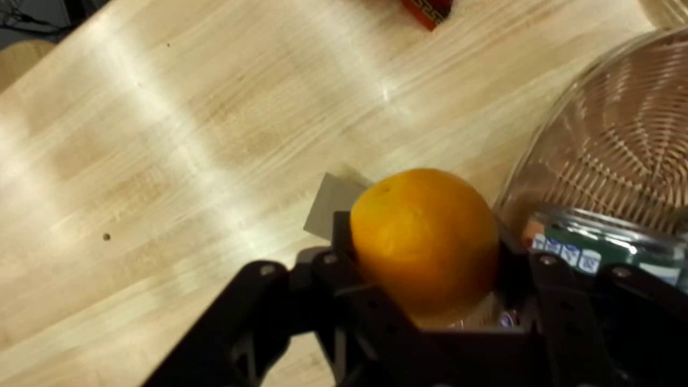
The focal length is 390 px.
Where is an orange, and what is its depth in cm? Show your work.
Pixel: (425, 236)
Endpoints: (371, 186), (485, 298)
Size in the image = sqrt((485 - 371)^2 + (298 - 186)^2) = 160 px
True size: about 5.4 cm
Depth = focal length * true size / size in the image = 390 * 5.4 / 160 = 13.2 cm
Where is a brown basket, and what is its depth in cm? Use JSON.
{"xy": [602, 134], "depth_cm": 22.2}
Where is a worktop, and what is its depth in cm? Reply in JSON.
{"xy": [258, 107], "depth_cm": 28.2}
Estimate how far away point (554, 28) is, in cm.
22.5
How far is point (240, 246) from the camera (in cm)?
30.0
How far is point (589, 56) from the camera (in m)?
0.222
